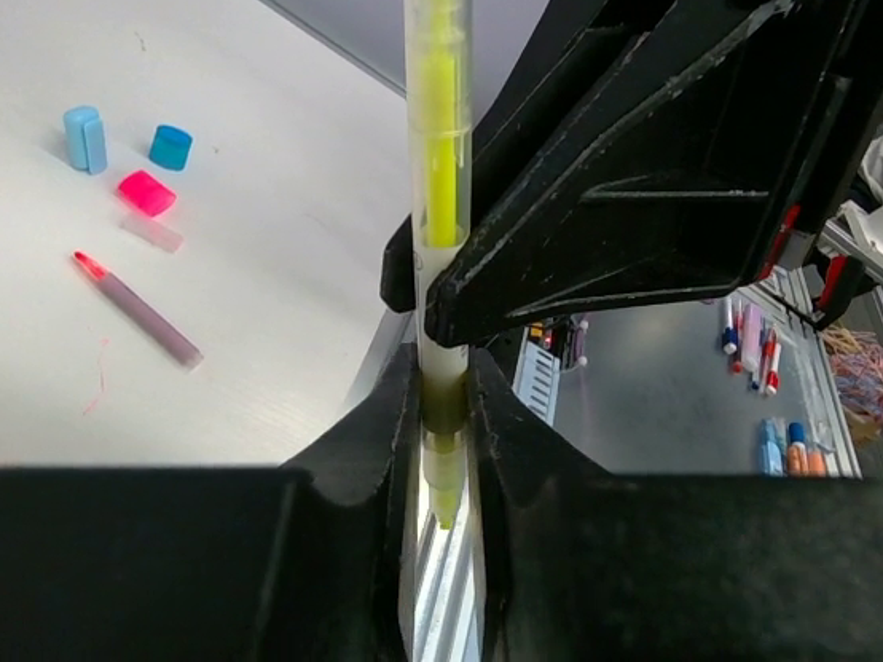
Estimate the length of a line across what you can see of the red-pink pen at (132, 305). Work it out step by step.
Physical size ≈ 10.6 cm
Edges: (74, 253), (197, 363)
Size in the image = √((197 − 74)² + (363 − 253)²) = 165 px
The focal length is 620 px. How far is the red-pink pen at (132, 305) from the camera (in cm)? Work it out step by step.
Distance from the camera = focal length × physical size ÷ size in the image = 620 × 10.6 ÷ 165 = 39.8 cm
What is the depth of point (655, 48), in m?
0.109
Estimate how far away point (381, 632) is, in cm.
7.1
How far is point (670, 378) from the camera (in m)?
0.664
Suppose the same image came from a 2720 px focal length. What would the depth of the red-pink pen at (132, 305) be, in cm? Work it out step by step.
Distance from the camera = focal length × physical size ÷ size in the image = 2720 × 10.6 ÷ 165 = 174.7 cm
